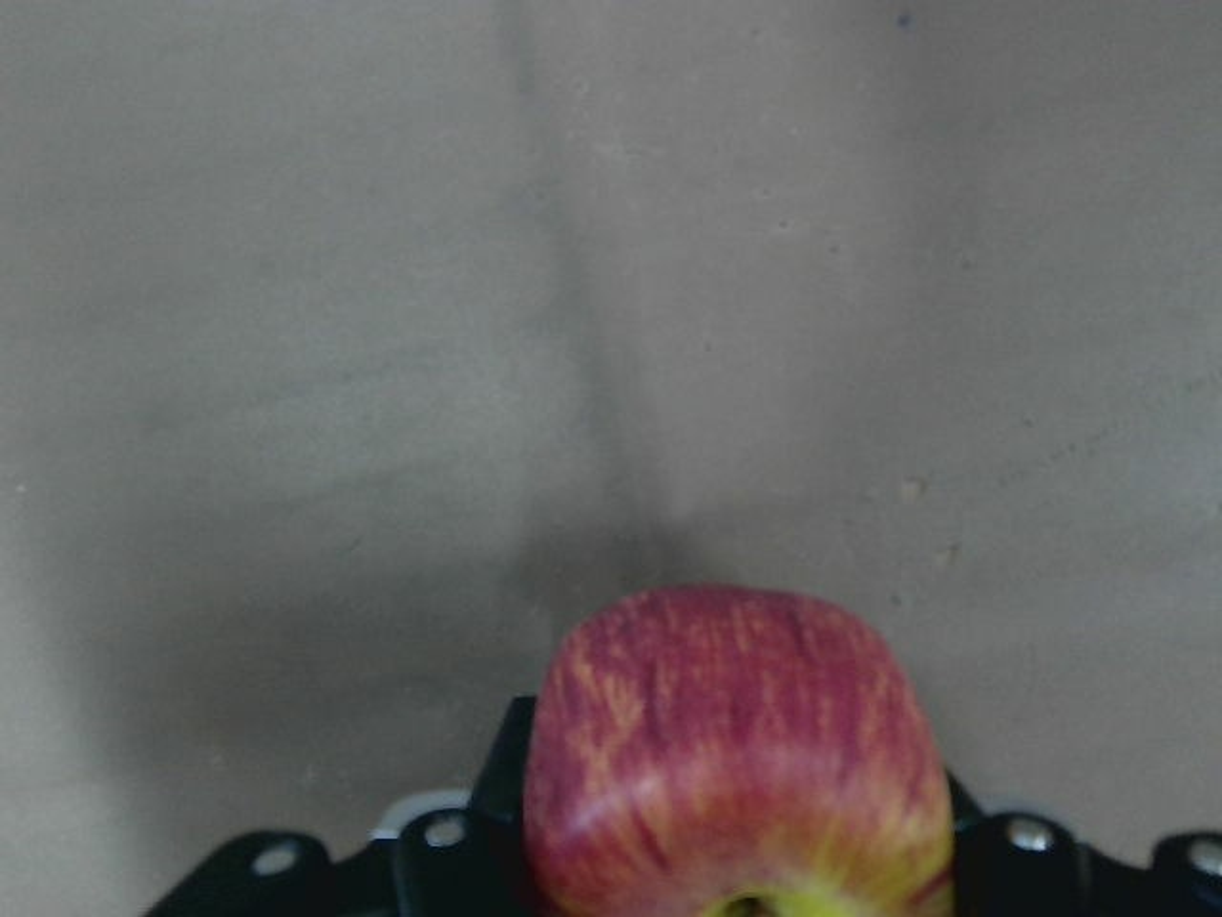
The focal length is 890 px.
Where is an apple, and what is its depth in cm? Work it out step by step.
Location: (736, 763)
Edges: (529, 750), (936, 750)
Size in the image = 936 - 529 = 407 px
True size ≈ 5.1 cm
Depth = focal length · true size / size in the image = 890 · 5.1 / 407 = 11.2 cm
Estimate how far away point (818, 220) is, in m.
0.146
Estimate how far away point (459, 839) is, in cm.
10.2
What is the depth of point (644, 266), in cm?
14.8
